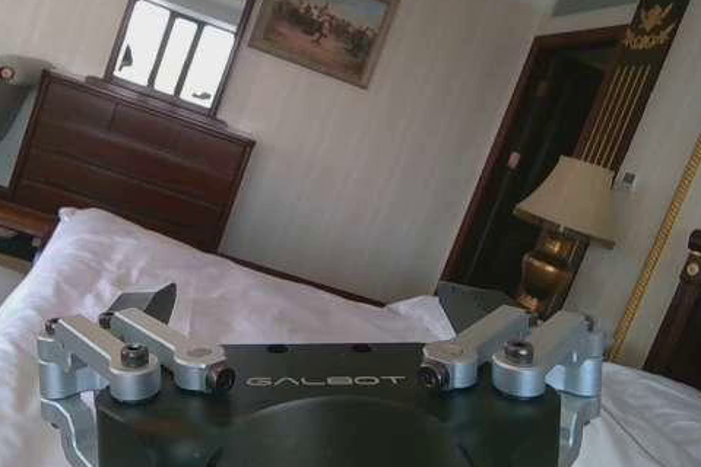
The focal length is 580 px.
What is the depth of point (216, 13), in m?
3.37
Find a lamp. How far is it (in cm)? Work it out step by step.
Location: (571, 202)
Opposite edges: (523, 271), (612, 173)
Span in pixels = √((612 - 523)² + (271 - 173)²) = 132 px
Real span ≈ 56.7 cm
Distance from the camera = focal length × real span / span in pixels = 580 × 56.7 / 132 = 249.1 cm
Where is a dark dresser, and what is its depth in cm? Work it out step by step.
Location: (104, 146)
Opposite edges: (26, 134), (235, 193)
Span in pixels = √((235 - 26)² + (193 - 134)²) = 217 px
Real span ≈ 111.3 cm
Distance from the camera = focal length × real span / span in pixels = 580 × 111.3 / 217 = 297.5 cm
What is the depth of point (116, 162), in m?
2.99
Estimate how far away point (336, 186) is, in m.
3.66
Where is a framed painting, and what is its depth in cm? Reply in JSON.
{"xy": [324, 22], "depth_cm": 348.9}
